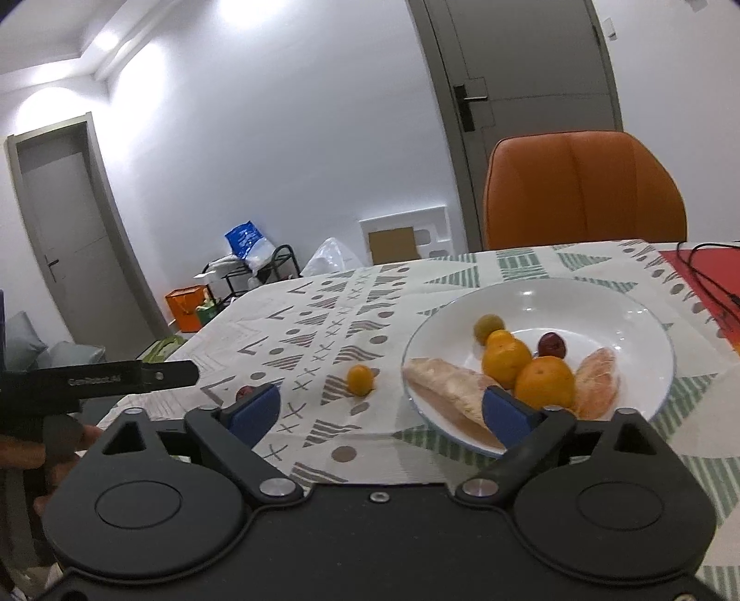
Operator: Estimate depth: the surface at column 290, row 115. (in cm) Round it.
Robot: 161
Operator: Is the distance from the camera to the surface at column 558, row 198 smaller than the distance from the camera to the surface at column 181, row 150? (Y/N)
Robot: Y
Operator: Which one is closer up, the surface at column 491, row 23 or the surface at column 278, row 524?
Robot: surface at column 278, row 524
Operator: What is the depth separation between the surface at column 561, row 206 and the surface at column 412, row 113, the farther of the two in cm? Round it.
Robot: 84
